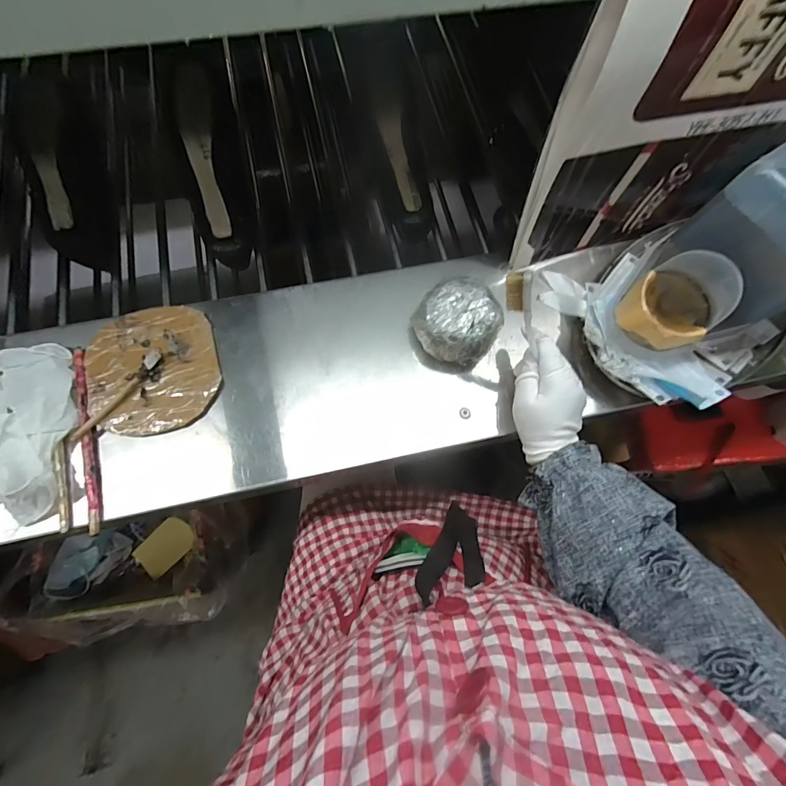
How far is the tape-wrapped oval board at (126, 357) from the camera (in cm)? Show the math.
Opposite edges: (85, 374), (222, 374)
Physical size parallel to the image plane: about 15.9 cm
Apparent size = 222 - 85 = 137 px
Focal length: about 400 px
Depth = focal length * physical size / apparent size = 400 * 15.9 / 137 = 46.4 cm
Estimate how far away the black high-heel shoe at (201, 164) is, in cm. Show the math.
Opposite edges: (183, 56), (233, 270)
Physical size parallel to the image plane: about 30.0 cm
Apparent size = sqrt((233 - 183)^2 + (270 - 56)^2) = 220 px
Depth = focal length * physical size / apparent size = 400 * 30.0 / 220 = 54.5 cm
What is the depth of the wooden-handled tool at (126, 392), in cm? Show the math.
Opposite edges: (160, 353), (69, 446)
Physical size parallel to the image plane: about 14.4 cm
Apparent size = sqrt((160 - 69)^2 + (446 - 353)^2) = 130 px
Depth = focal length * physical size / apparent size = 400 * 14.4 / 130 = 44.3 cm
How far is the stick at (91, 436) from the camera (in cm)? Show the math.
Opposite edges: (79, 349), (98, 534)
Physical size parallel to the image plane: about 20.2 cm
Apparent size = sqrt((98 - 79)^2 + (534 - 349)^2) = 186 px
Depth = focal length * physical size / apparent size = 400 * 20.2 / 186 = 43.4 cm
